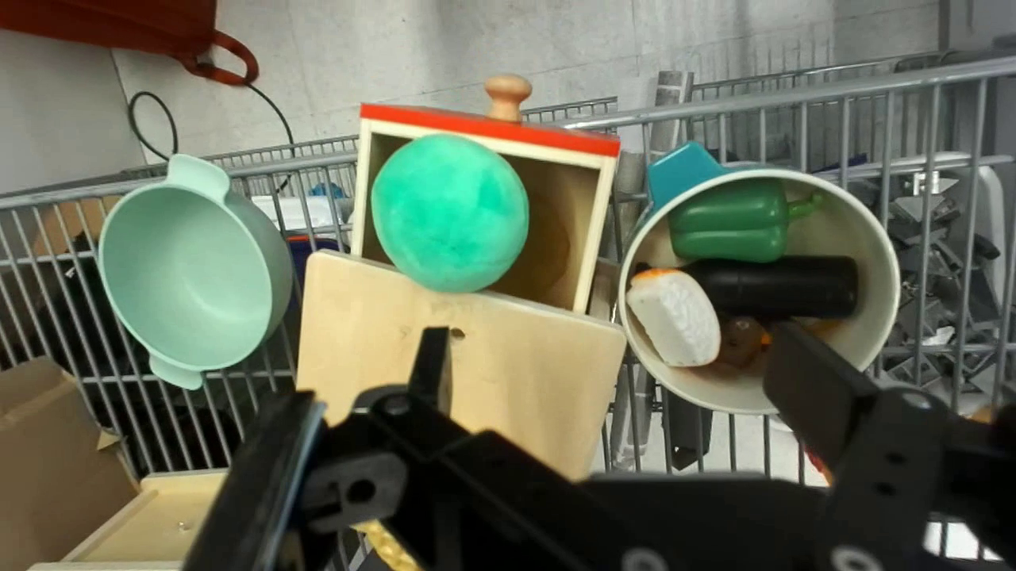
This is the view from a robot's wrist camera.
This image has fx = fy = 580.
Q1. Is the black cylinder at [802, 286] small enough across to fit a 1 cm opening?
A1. No

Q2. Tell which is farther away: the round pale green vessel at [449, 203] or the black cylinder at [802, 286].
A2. The black cylinder

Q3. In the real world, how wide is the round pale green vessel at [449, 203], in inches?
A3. 2.5 in

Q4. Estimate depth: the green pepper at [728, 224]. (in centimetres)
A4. 29.3 cm

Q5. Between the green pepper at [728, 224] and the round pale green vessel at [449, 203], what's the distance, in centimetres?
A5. 15.2 cm

